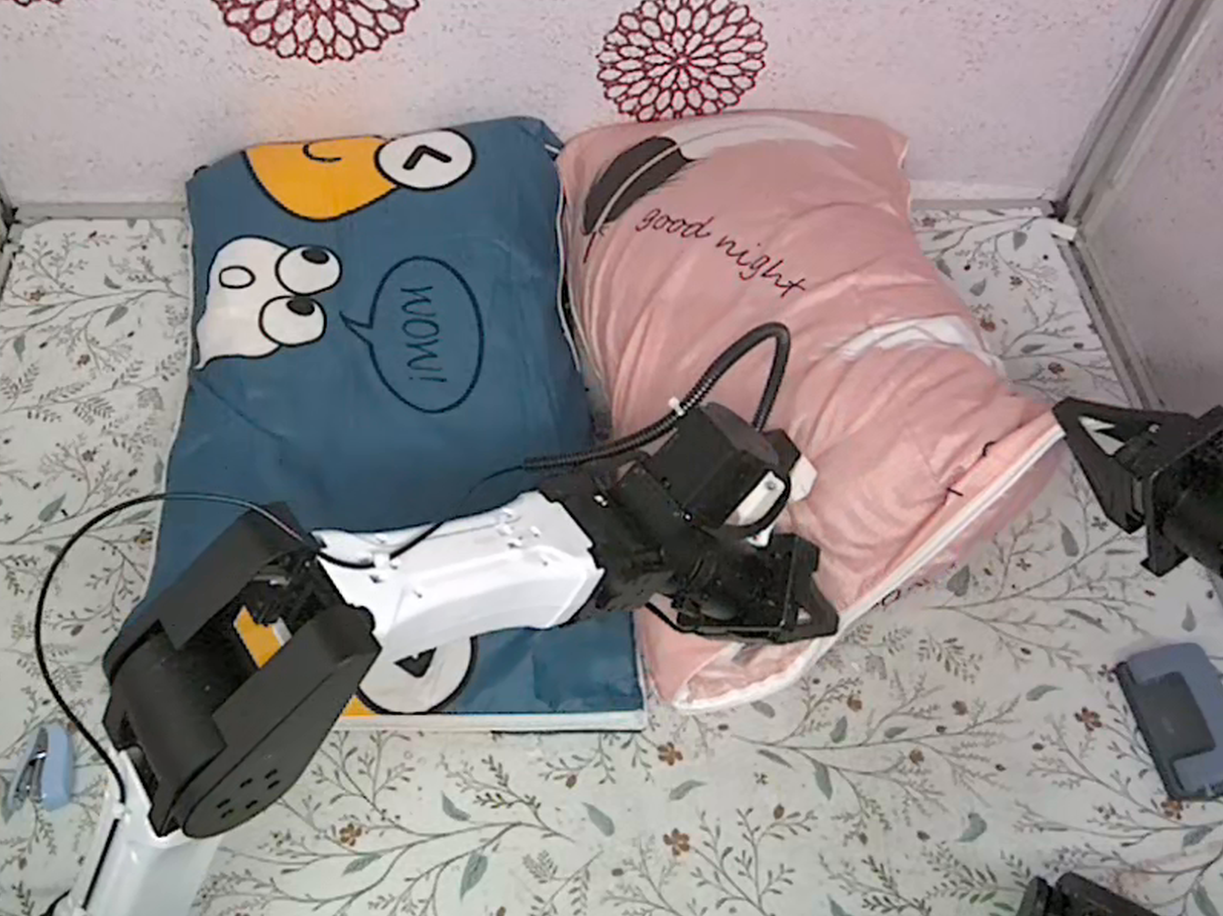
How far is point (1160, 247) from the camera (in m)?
1.181
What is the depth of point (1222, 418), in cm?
63.6
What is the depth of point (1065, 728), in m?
0.888
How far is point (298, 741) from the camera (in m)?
0.510
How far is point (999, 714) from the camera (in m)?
0.891
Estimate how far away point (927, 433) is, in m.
0.798
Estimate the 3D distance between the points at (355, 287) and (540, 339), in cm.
18.6
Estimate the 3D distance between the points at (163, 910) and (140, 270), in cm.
71.4
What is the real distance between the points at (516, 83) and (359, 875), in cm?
73.9
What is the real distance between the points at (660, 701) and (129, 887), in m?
0.444
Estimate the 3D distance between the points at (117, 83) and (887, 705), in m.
0.907
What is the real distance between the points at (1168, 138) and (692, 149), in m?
0.481
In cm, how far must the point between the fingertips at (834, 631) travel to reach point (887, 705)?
12.5
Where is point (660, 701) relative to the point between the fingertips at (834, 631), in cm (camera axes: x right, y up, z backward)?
-11.6, -7.1, -6.1
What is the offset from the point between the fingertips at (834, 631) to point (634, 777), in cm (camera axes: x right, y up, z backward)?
-13.8, -12.2, -4.3
